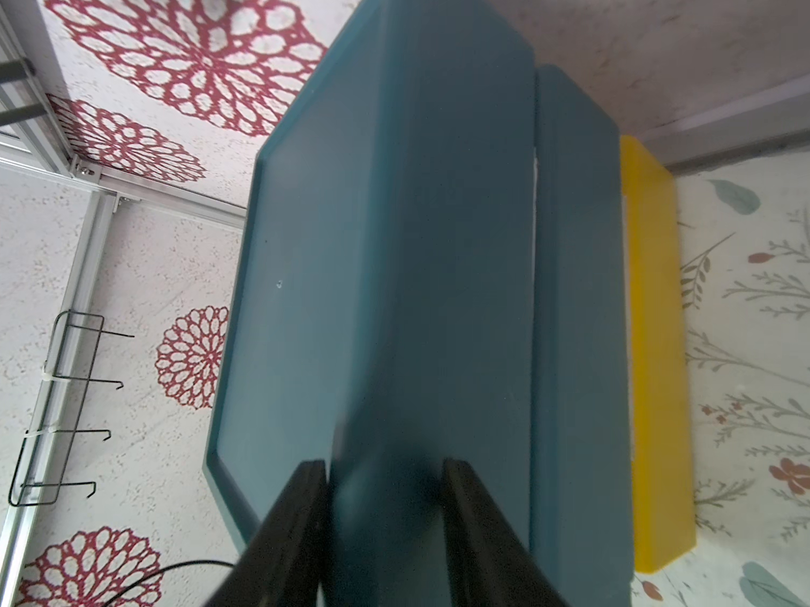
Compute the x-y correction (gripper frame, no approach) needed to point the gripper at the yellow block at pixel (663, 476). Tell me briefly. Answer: Shift 13.4 centimetres to the right and 6.9 centimetres down.
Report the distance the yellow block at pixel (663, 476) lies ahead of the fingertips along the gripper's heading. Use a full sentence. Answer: In the pointing direction, the distance still to close between the jaws and the yellow block at pixel (663, 476) is 5.4 centimetres.
